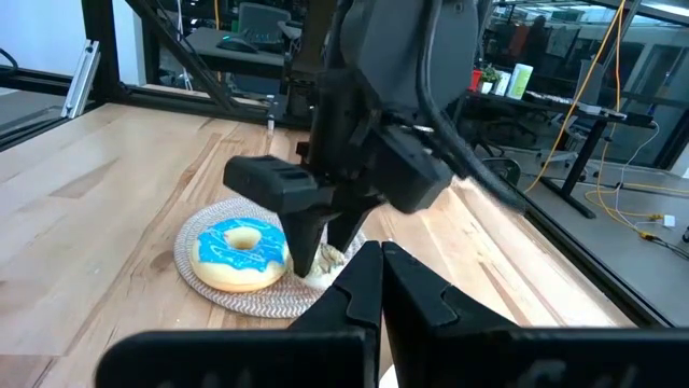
TCP to the donut @ (238, 259) along tool axis ... 6.2 inches.
the donut @ (238, 259) vertical displacement from TCP boresight, wrist camera ... 3.8 inches down.
sideways offset of the donut @ (238, 259) from fingertips ... 4.1 inches to the left.
